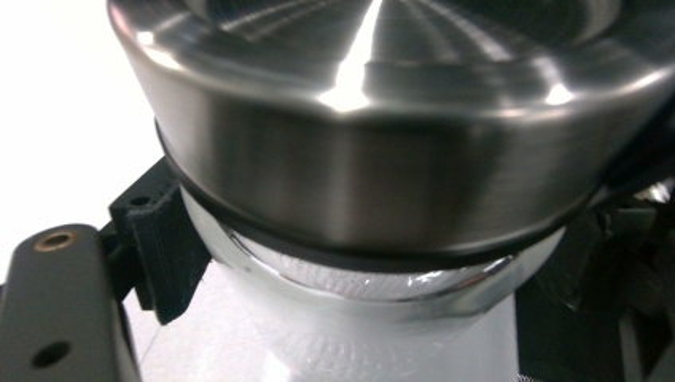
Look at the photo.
Now determine: pixel (83, 136) or pixel (177, 328), which is farther from the camera?
pixel (83, 136)
For this image, is the camera closer to pixel (31, 113) or not, when compared with pixel (280, 365)?
Nope
Does pixel (83, 137) appear deeper in the image than pixel (537, 365)?
Yep
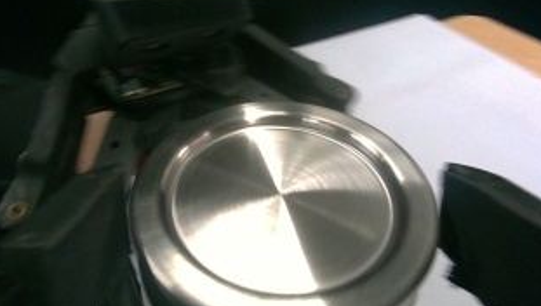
Now determine: pixel (463, 266) or pixel (75, 153), which is farther from the camera?
pixel (75, 153)
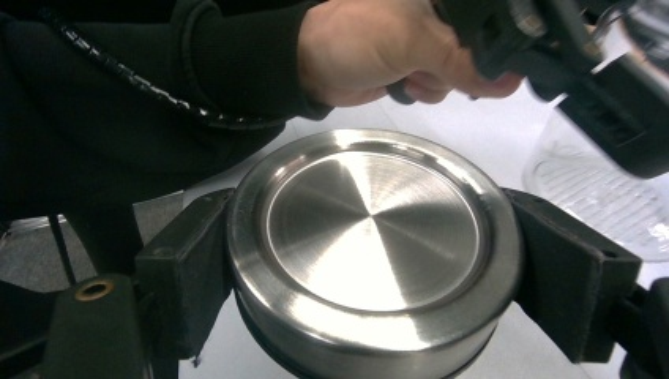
Now determine: pixel (57, 93) or pixel (583, 243), which is farther from the camera?
pixel (57, 93)
